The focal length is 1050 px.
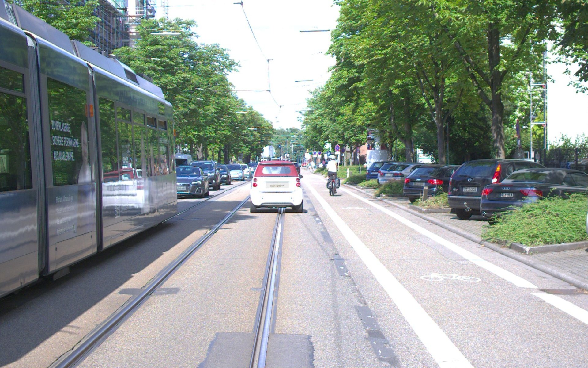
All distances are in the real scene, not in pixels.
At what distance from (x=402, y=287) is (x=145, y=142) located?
7.36m

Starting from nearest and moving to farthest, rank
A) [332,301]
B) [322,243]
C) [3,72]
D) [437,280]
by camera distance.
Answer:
1. [3,72]
2. [332,301]
3. [437,280]
4. [322,243]

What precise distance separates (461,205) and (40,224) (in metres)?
17.5

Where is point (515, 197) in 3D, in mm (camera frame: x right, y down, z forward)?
(4971, 387, 23330)

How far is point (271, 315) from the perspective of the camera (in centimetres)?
1069

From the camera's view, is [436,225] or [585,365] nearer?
[585,365]

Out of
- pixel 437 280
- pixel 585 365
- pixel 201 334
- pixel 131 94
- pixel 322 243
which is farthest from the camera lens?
pixel 322 243

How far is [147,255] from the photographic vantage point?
55.9ft

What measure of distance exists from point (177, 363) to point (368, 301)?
4026mm

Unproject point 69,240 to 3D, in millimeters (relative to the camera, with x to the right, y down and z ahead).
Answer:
(-2645, 711, 12504)

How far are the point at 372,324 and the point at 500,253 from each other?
8.75 m

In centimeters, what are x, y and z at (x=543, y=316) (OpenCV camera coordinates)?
(261, 140, 1090)

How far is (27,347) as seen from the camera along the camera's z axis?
8742mm

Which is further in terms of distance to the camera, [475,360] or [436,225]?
[436,225]

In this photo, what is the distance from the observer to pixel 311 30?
192ft

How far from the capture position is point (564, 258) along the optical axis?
16.7 m

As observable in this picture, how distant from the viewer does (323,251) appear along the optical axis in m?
17.9

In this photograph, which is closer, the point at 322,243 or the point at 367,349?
the point at 367,349

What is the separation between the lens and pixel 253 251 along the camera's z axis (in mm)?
17767

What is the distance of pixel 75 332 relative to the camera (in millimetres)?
9458

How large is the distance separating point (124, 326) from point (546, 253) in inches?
361

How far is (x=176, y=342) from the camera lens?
8993 millimetres

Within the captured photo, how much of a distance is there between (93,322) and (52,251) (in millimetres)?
1878
